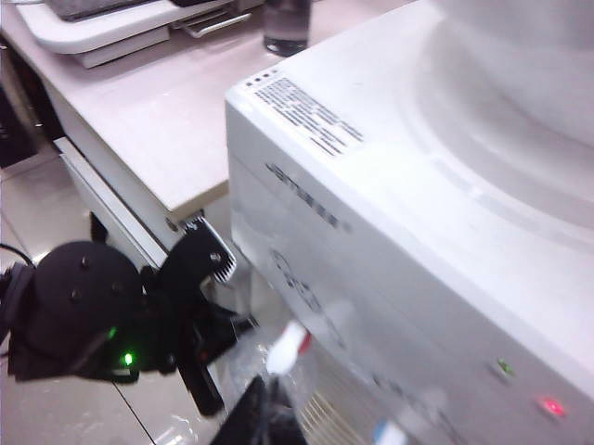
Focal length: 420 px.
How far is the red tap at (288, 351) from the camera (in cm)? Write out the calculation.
Actual size ≈ 2.2 cm
Endpoints: (275, 341), (298, 358)
Size in the image = √((298 − 275)² + (358 − 341)²) = 29 px
Distance = focal length × actual size ÷ size in the image = 420 × 2.2 ÷ 29 = 31.9 cm
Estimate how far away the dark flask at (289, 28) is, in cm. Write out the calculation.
Actual size ≈ 6.8 cm
Endpoints: (263, 28), (309, 28)
Size in the image = 309 − 263 = 46 px
Distance = focal length × actual size ÷ size in the image = 420 × 6.8 ÷ 46 = 62.1 cm
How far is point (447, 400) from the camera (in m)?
0.226
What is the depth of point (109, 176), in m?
0.661
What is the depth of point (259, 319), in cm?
41.9
